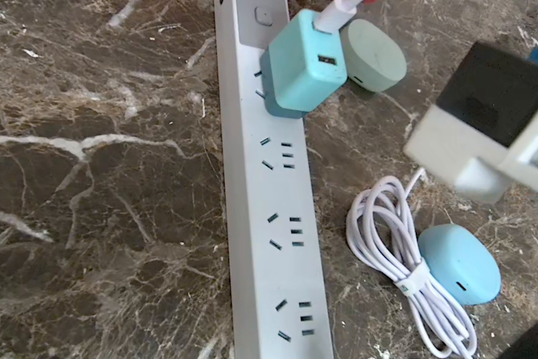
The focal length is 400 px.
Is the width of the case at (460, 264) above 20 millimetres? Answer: yes
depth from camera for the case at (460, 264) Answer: 10.6 inches
